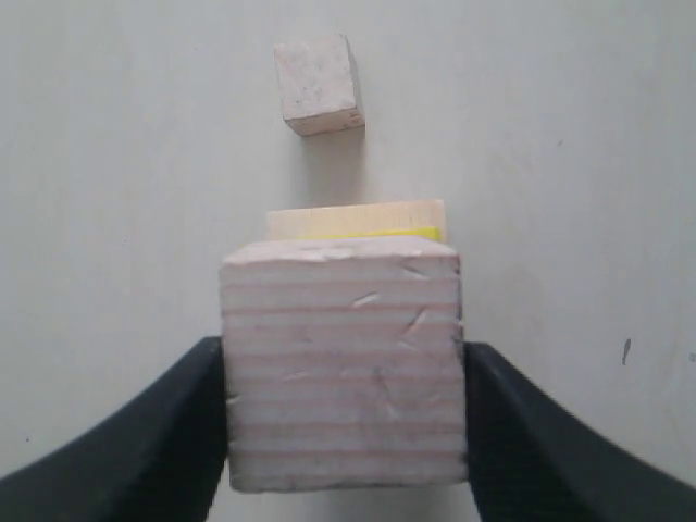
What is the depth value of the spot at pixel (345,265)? 4.2 inches
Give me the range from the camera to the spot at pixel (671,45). 11.3 inches
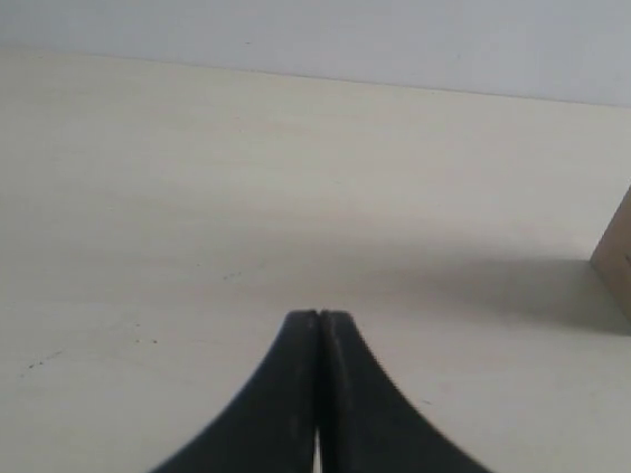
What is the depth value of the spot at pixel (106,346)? 12.7 inches
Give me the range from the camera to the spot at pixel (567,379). 13.6 inches
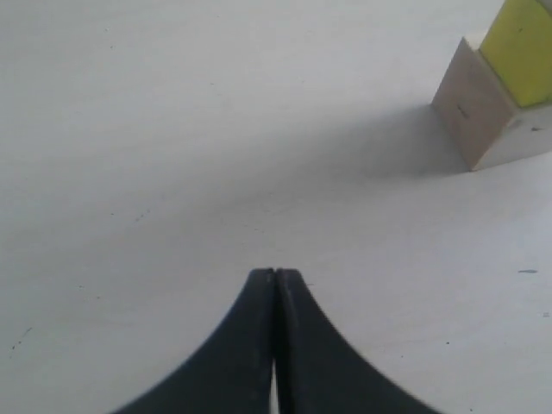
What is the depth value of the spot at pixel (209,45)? 17.6 inches
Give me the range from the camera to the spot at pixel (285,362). 3.5 inches
